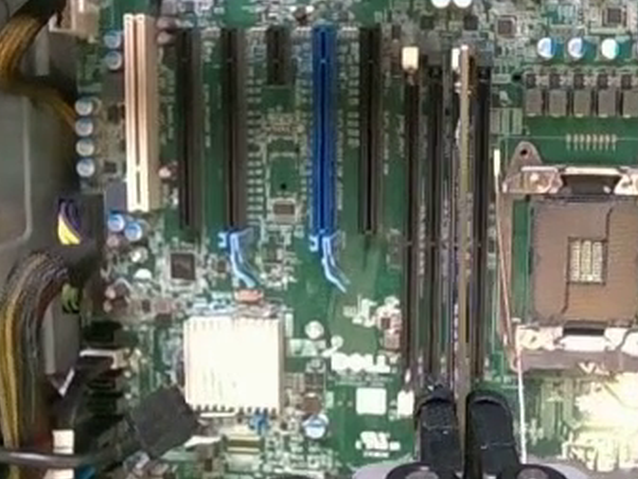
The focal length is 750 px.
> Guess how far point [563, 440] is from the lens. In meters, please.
About 0.33 m
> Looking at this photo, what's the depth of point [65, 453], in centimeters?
About 32 cm
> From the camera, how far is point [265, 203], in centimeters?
About 34 cm
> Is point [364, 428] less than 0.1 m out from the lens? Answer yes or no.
No
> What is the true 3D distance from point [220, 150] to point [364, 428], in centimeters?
About 14 cm
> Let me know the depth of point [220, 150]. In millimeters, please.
About 343 mm
